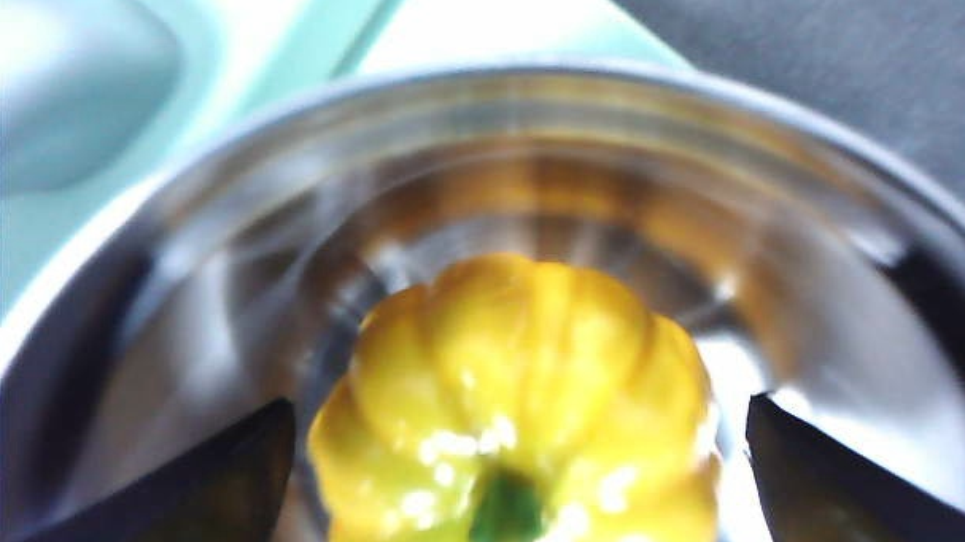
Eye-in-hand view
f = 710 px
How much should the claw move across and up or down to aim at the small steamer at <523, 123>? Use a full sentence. The gripper is lined up with the small steamer at <523, 123> once it moves 1 mm left and 55 mm up.
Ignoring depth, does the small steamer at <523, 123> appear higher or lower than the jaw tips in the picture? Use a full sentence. In the picture, the small steamer at <523, 123> appears higher than the jaw tips.
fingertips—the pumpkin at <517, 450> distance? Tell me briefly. Distance from the fingertips to the pumpkin at <517, 450>: 11 mm.
